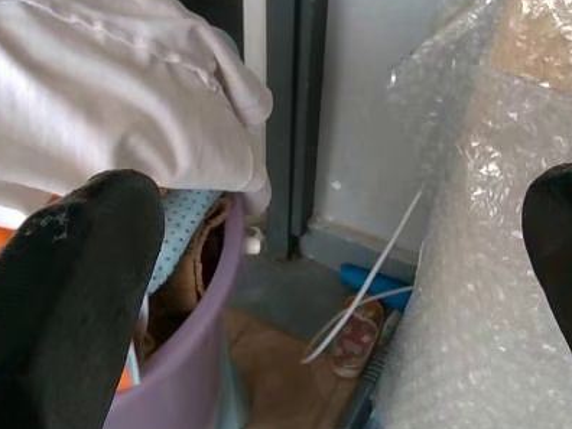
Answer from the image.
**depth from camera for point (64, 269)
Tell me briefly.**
It's 2.7 inches away.

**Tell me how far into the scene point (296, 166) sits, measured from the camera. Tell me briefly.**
Its depth is about 39.9 inches.

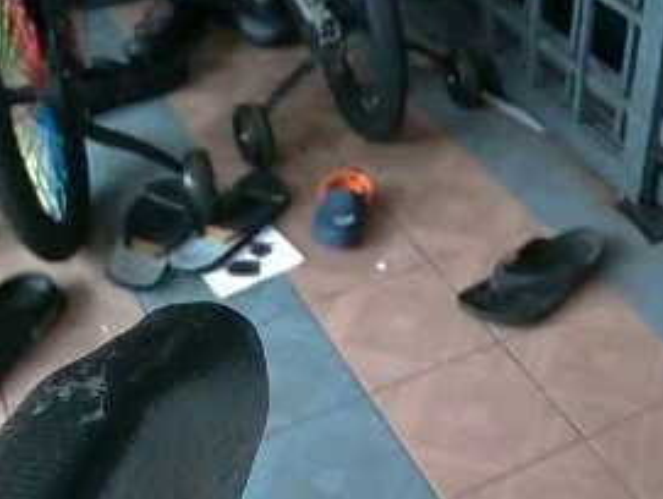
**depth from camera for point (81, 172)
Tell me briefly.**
It's 55.1 inches away.

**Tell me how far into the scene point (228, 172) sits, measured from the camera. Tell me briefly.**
Its depth is about 60.0 inches.

